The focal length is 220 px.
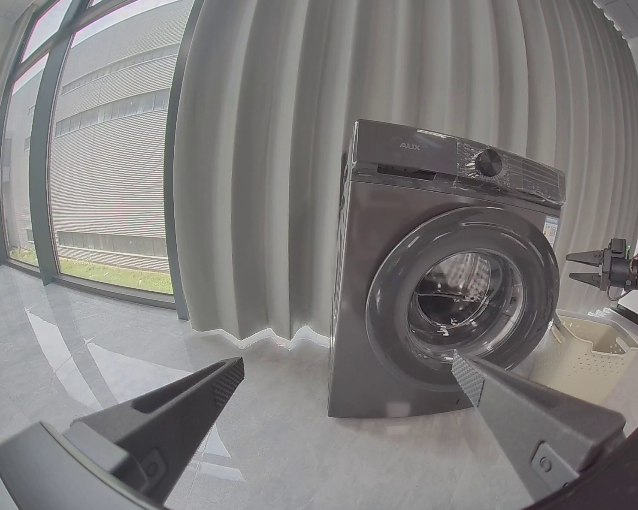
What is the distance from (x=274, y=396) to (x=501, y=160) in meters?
0.955

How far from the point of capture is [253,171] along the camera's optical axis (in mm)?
799

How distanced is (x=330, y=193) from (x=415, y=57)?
0.675 m

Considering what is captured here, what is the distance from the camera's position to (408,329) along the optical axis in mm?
478

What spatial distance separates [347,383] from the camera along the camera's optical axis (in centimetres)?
56.5

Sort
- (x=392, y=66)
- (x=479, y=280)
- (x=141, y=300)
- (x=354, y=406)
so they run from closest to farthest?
1. (x=479, y=280)
2. (x=354, y=406)
3. (x=392, y=66)
4. (x=141, y=300)

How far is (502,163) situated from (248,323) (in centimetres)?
105.7

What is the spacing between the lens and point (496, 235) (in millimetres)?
423

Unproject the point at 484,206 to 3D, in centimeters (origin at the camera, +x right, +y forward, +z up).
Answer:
(35.6, 40.0, 10.5)

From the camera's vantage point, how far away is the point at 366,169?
0.405m

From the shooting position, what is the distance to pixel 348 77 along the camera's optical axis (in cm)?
66.0

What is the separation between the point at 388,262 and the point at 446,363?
0.360 meters

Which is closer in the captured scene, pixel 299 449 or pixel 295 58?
pixel 299 449

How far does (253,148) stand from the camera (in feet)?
2.526

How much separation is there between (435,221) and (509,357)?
1.566ft

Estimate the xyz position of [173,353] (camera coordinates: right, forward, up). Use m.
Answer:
(-0.637, 0.842, -0.427)

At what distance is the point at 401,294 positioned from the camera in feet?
1.458

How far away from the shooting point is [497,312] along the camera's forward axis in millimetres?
488

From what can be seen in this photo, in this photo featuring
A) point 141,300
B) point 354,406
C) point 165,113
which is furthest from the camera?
point 141,300

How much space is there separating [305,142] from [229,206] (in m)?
0.363

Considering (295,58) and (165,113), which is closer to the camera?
(295,58)

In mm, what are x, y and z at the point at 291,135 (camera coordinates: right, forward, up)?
(-102, 723, 415)

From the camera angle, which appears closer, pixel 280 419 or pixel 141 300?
pixel 280 419
